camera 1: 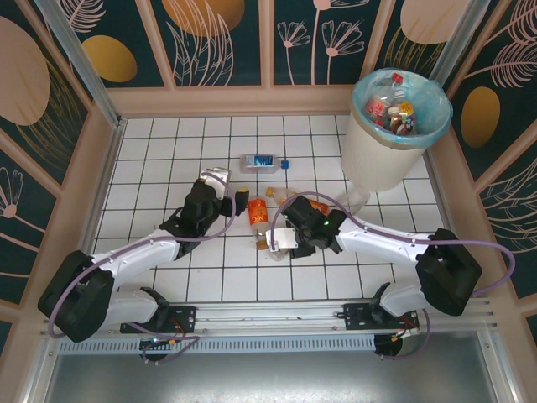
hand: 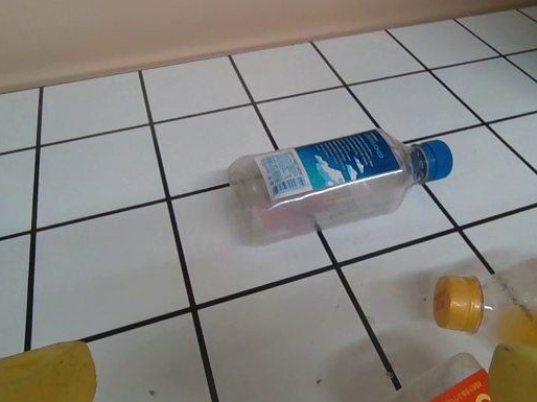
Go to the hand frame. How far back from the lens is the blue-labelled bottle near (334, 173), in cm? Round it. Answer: 27 centimetres.
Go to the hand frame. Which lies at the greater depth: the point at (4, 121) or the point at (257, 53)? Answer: Probably the point at (257, 53).
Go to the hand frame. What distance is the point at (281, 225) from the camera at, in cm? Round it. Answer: Around 28 centimetres.
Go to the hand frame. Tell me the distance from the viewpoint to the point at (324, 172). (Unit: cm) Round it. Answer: Roughly 27 centimetres.
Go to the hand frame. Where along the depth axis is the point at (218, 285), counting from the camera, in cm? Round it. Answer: The camera is 28 centimetres from the point at (218, 285).
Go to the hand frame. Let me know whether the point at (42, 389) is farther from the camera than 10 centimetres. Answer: no
